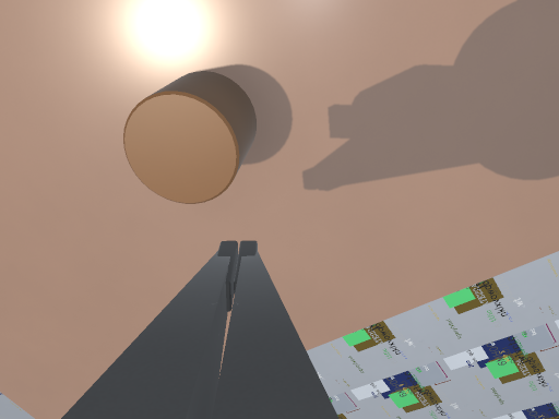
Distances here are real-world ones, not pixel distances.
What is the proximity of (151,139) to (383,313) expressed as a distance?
0.167m

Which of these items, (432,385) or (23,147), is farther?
(432,385)

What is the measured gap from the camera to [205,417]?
0.080 m

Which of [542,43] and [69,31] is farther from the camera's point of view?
[69,31]

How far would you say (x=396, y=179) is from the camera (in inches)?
8.08

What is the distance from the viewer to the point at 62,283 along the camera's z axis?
0.266 metres

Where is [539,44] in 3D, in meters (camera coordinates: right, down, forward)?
(0.107, -0.068, 0.170)

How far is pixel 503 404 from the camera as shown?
124.0 cm

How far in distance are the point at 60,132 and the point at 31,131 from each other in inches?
0.65

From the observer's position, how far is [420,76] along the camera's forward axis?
0.181m

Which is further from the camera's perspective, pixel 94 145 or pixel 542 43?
pixel 94 145

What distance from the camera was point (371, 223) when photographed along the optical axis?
0.717 ft

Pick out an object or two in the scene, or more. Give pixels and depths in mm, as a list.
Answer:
- cylinder [190, 136]: 161 mm

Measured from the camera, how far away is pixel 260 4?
17.5 centimetres

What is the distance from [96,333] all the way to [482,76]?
0.278 meters

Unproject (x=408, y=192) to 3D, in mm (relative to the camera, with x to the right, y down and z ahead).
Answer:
(65, -9, 208)

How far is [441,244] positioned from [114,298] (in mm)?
203

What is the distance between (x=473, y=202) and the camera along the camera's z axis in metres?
0.206
